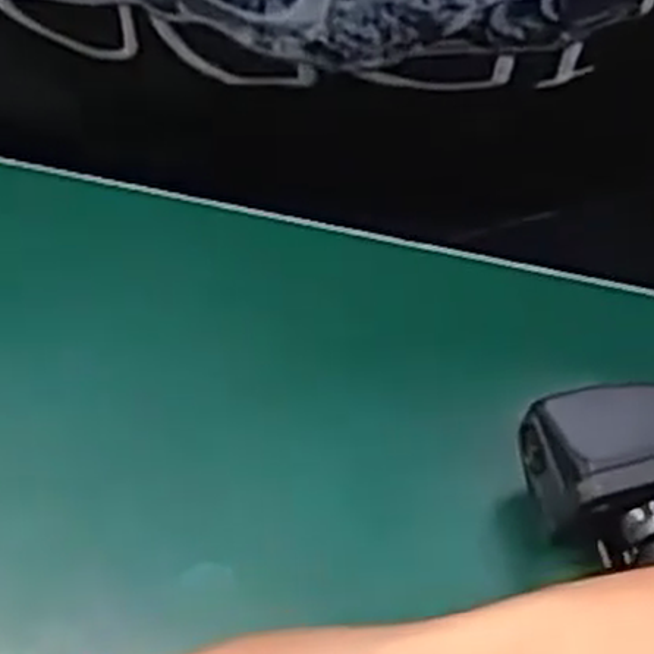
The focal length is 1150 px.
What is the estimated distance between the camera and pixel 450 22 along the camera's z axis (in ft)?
0.872

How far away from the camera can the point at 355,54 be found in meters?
0.278

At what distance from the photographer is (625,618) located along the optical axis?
19.5 cm

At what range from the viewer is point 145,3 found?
0.950ft

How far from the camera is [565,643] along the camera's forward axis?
0.630ft

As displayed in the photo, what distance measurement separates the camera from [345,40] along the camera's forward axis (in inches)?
10.71

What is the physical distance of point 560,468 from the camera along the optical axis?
0.758 feet

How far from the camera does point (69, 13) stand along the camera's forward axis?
0.302 meters
